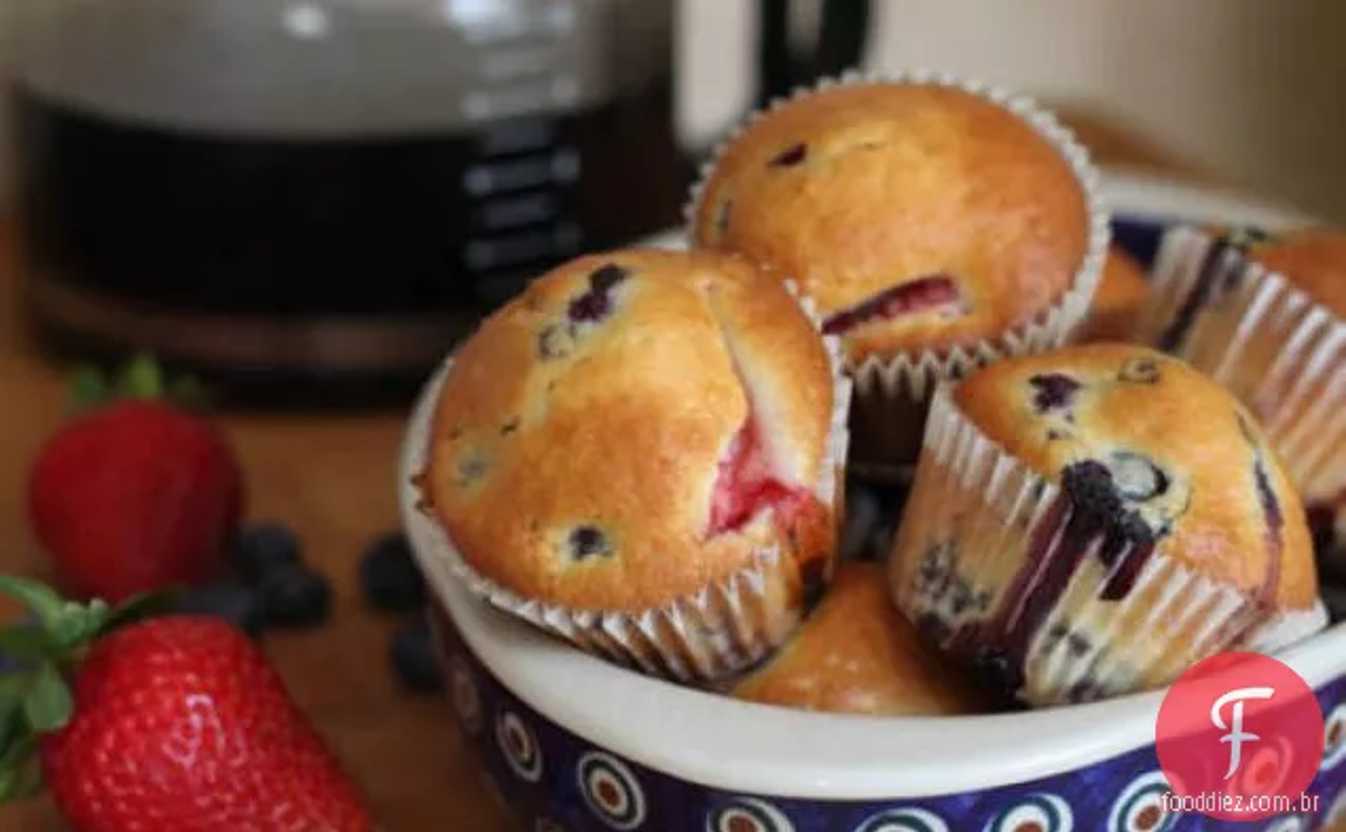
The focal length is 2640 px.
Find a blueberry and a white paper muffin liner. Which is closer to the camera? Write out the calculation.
Blueberry: pixel (225, 606), depth ≈ 49.7 cm
White paper muffin liner: pixel (680, 621), depth ≈ 40.2 cm
Depths: 40.2 < 49.7
Closer: white paper muffin liner
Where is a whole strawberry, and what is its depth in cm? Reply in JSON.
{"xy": [134, 492], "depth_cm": 51.4}
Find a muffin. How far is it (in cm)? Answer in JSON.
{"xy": [646, 458], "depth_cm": 39.9}
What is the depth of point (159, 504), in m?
0.513
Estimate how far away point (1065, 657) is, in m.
0.401
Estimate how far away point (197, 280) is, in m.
0.571
